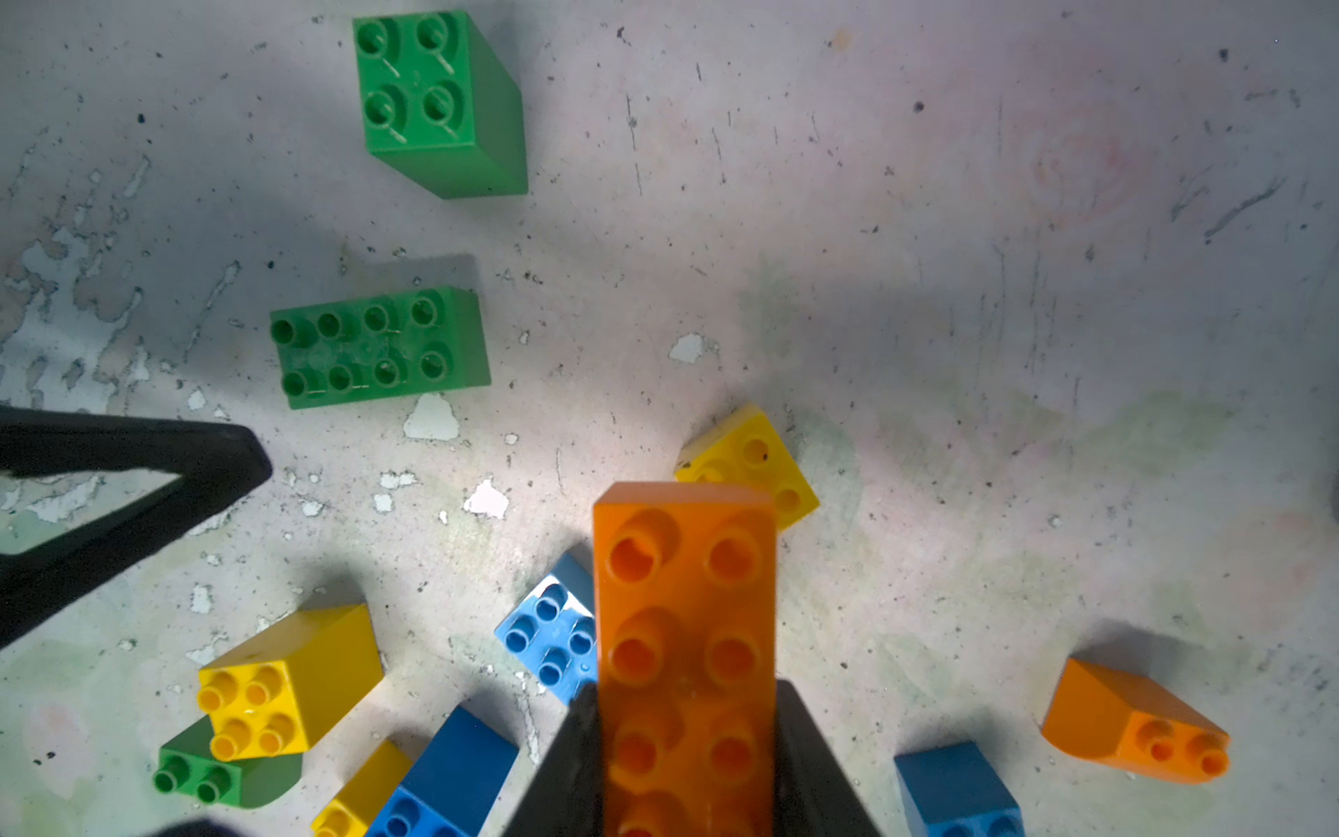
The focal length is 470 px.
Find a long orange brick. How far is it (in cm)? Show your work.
Position in the image: (684, 579)
Endpoints: (598, 659), (774, 659)
Size in pixels = 774 - 598 = 176 px
Physical size ≈ 2.9 cm
Distance from the camera = focal length · physical size / size in pixels = 470 · 2.9 / 176 = 7.7 cm
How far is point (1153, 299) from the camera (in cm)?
16.3
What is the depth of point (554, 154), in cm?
16.8
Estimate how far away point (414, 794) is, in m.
0.16
